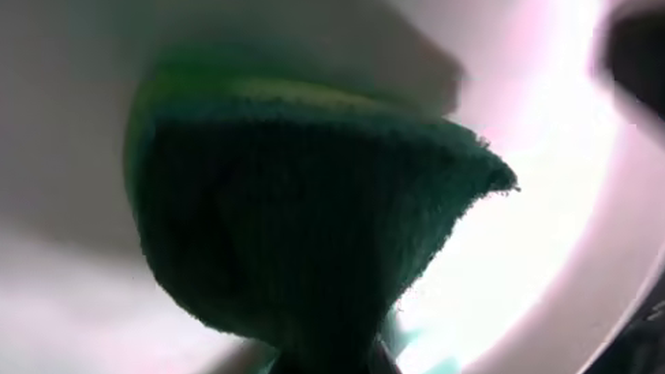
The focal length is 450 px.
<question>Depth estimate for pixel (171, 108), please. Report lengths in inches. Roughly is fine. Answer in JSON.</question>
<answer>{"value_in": 3}</answer>
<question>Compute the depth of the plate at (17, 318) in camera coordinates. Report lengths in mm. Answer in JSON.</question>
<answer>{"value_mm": 86}</answer>
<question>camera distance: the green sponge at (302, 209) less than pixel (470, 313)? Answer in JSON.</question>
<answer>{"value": true}</answer>
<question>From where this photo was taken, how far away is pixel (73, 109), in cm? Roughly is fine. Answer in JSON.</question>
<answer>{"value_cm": 7}</answer>
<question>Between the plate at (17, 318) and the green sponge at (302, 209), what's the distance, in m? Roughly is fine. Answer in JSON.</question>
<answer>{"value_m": 0.06}</answer>
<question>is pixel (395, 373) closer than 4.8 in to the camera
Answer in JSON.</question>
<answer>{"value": true}</answer>
